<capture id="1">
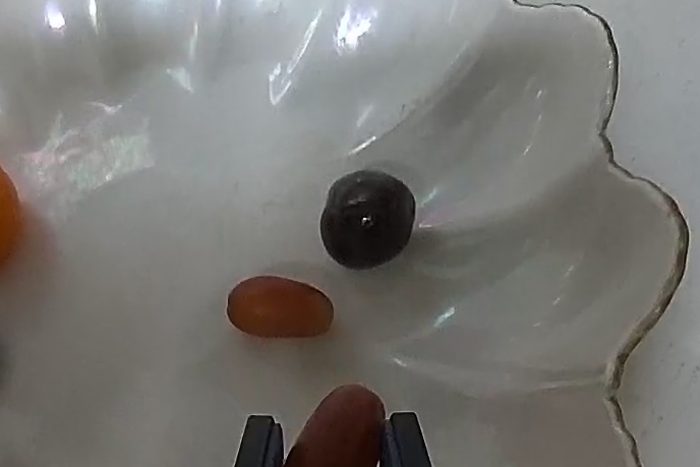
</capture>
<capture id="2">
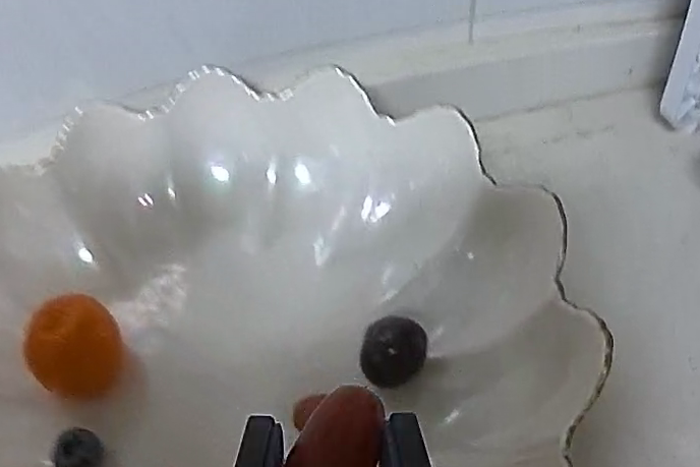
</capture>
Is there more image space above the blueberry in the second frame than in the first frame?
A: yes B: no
A: yes
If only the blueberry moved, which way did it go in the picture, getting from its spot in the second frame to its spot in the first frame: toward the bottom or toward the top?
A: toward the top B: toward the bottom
A: toward the top
